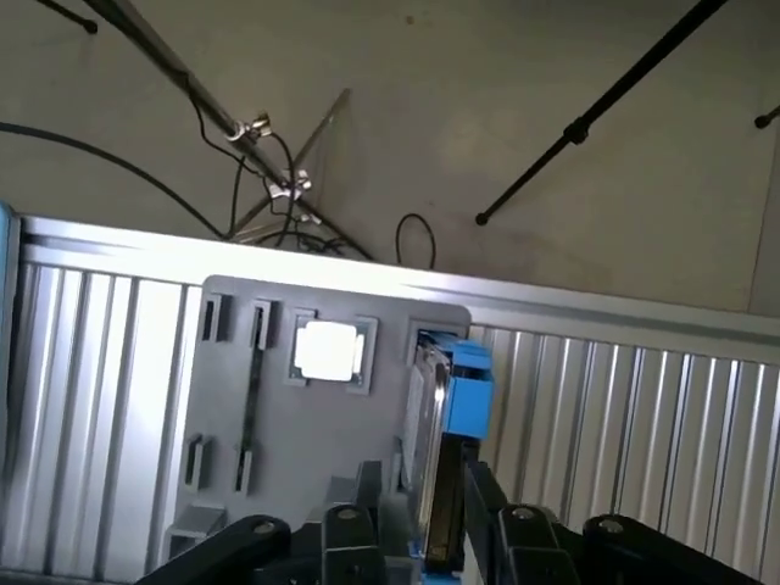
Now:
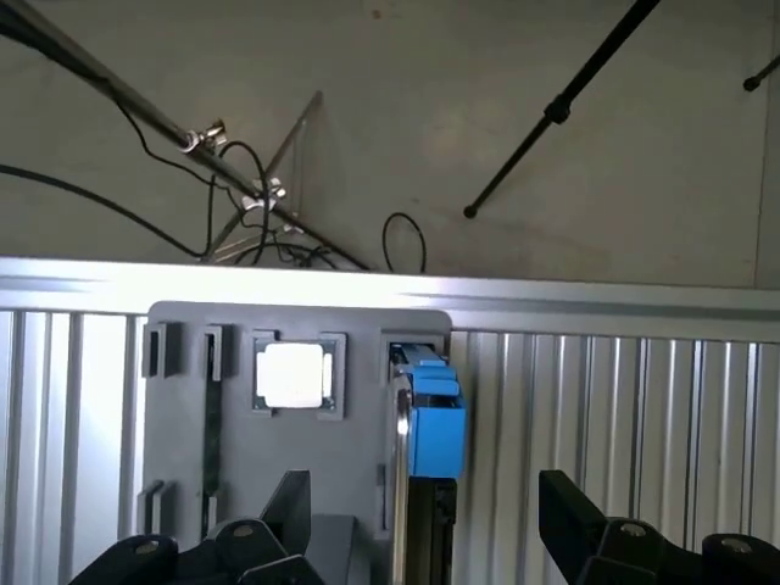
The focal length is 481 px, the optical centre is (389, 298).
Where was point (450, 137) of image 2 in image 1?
[469, 145]
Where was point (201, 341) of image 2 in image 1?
[251, 314]
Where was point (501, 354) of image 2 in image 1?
[512, 350]
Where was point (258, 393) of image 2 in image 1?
[296, 364]
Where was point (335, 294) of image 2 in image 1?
[371, 283]
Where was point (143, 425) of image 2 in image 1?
[188, 384]
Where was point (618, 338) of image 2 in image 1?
[617, 345]
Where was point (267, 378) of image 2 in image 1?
[305, 351]
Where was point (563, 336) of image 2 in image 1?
[568, 340]
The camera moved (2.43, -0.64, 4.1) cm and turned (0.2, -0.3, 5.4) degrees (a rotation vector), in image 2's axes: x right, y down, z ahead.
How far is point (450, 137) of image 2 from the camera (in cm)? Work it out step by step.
In image 1: (469, 145)
Lens distortion: small
Without the rotation = (469, 145) rotated by (-0.2, 0.3, -5.4) degrees = (457, 140)
Disparity in x = 457 - 450 = 7 px, too small to triangulate
Depth by eye: about 118.0 cm
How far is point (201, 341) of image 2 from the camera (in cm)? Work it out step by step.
In image 1: (251, 314)
Lens distortion: small
Without the rotation = (251, 314) rotated by (-0.2, 0.3, -5.4) degrees = (256, 328)
Disparity in x = 256 - 201 = 55 px
Pixels from centre = 256 - 389 = -133 px
Depth = (focal length * move right - pixels from centre * move ahead) / disparity = (481 * 2.43 - (-133) * 4.1) / 55 = (1168.83 - (-545.3)) / 55 = 1714.13 / 55 = 31.2 cm
